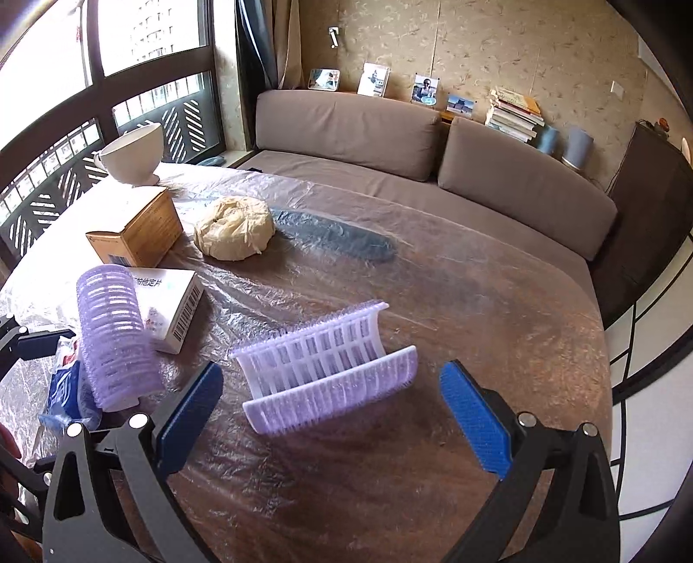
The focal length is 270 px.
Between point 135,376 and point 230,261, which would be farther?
point 230,261

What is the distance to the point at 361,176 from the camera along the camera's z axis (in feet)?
3.639

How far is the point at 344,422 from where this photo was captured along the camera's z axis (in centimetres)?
11.5

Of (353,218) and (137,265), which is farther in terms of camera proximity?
(353,218)

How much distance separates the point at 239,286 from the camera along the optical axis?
0.164 meters

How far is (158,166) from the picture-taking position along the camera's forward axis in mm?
292

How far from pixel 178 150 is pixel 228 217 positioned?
1471mm

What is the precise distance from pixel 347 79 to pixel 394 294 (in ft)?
4.780

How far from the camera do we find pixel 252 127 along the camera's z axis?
1.251 m

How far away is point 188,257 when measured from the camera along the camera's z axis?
18.0 cm

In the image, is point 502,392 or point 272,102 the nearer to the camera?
point 502,392

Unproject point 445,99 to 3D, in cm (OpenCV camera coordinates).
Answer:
(55.0, -95.2, 97.8)

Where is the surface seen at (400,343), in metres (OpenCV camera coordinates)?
(0.037, 0.028, 0.143)

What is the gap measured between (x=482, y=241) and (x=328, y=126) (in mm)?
1167

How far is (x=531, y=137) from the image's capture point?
822mm

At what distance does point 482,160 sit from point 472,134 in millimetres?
120

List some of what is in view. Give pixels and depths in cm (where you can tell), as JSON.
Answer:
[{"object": "purple half-shell clip", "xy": [325, 376]}, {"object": "dark flat strip", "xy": [338, 236], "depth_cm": 19.5}, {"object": "brown sofa", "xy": [346, 129], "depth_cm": 106.9}]

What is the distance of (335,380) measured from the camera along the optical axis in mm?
96
